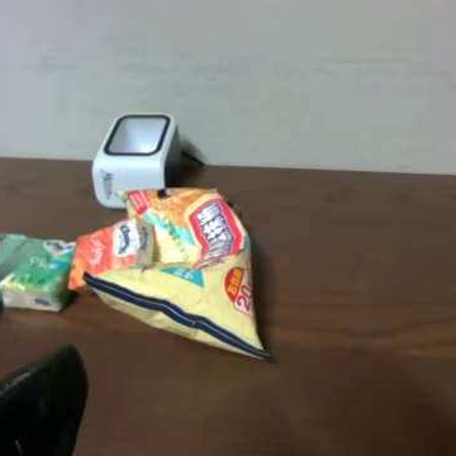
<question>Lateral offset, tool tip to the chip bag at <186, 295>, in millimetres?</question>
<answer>68 left</answer>
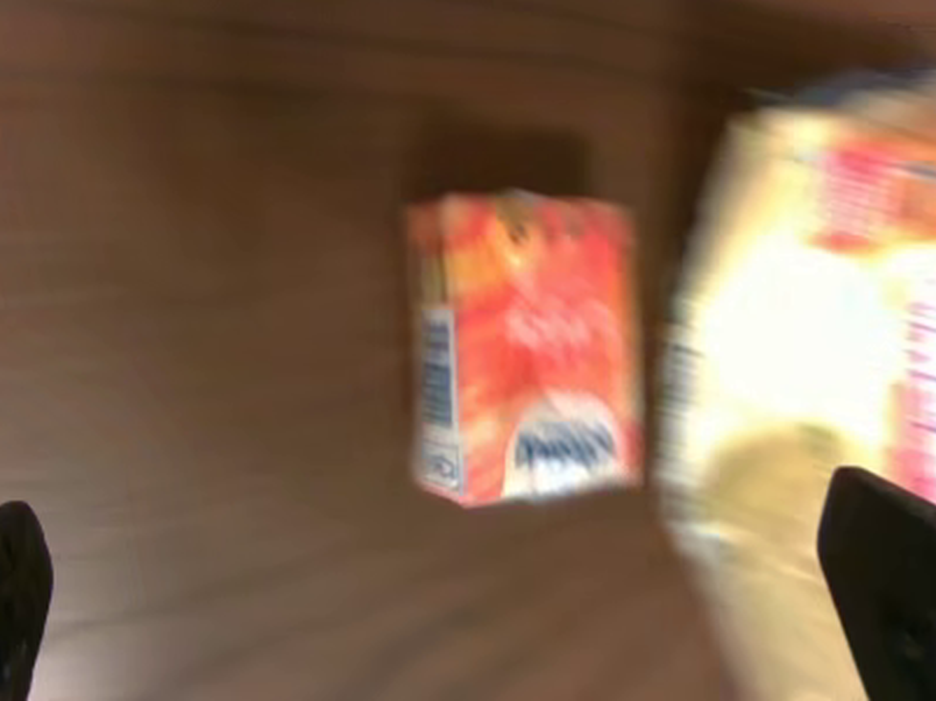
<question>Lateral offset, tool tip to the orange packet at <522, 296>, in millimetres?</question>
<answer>27 right</answer>
